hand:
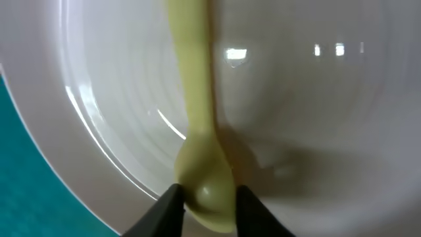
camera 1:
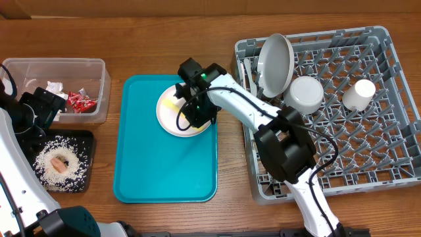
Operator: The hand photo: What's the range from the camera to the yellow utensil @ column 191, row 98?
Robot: about 3.3 inches
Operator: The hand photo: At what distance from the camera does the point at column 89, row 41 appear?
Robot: about 3.5 inches
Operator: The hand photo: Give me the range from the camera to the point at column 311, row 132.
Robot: about 3.2 inches
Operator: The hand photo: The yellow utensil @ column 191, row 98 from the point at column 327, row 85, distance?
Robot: about 1.9 inches
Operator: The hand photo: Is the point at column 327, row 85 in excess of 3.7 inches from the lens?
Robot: no
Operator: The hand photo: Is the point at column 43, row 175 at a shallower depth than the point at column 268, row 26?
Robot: no
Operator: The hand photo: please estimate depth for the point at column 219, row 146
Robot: about 3.4 inches
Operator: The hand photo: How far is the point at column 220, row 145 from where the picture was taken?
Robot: about 3.4 inches
